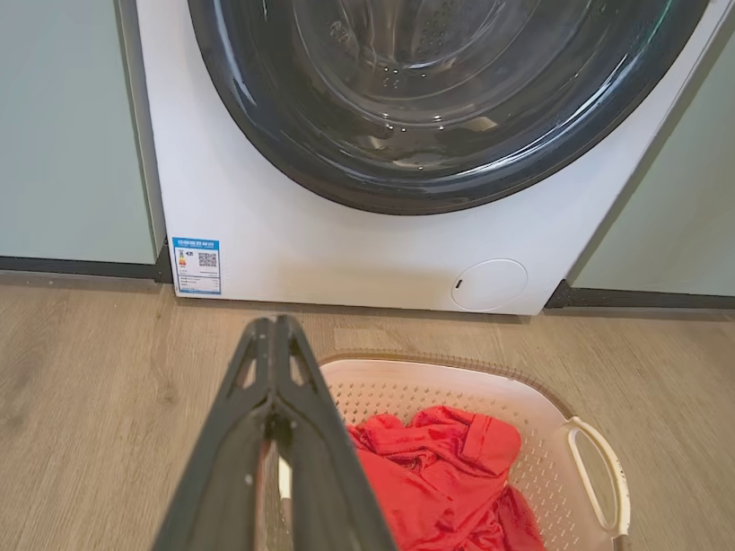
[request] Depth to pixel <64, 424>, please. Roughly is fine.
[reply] Depth: 20 inches.
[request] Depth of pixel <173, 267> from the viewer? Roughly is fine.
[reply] I'd say 25 inches.
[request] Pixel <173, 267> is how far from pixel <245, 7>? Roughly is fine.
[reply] Close to 15 inches.
